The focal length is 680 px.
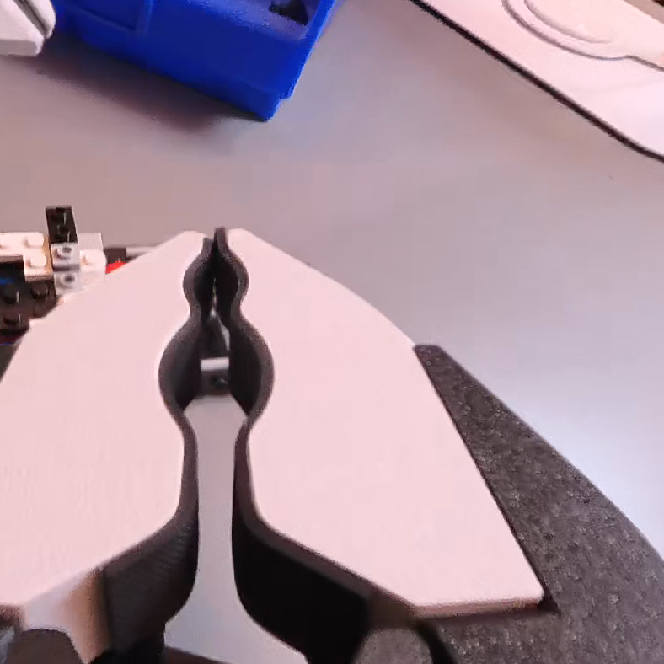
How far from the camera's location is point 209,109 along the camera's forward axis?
0.286 m

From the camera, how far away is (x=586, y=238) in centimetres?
31.7

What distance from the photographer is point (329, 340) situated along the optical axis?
9.8cm

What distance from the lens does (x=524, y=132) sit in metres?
0.357

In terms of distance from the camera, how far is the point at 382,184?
29.3 cm

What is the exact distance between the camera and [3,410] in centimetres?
8.0
